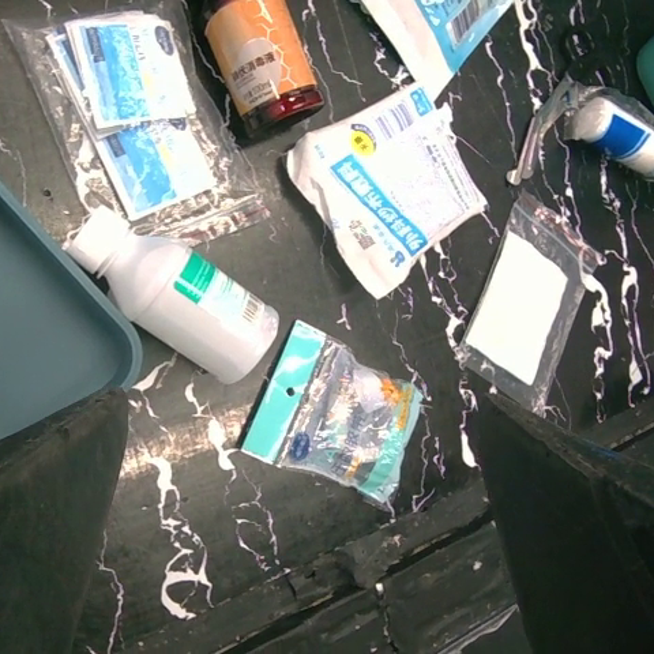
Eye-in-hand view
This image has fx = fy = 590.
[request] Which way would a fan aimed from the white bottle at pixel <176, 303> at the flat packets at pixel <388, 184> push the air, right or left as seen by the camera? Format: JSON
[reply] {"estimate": "right"}
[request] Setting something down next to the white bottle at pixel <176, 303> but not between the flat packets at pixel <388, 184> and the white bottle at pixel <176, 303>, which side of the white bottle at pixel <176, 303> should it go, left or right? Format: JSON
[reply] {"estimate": "left"}
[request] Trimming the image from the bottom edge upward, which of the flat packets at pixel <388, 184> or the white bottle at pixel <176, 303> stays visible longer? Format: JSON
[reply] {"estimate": "the flat packets"}
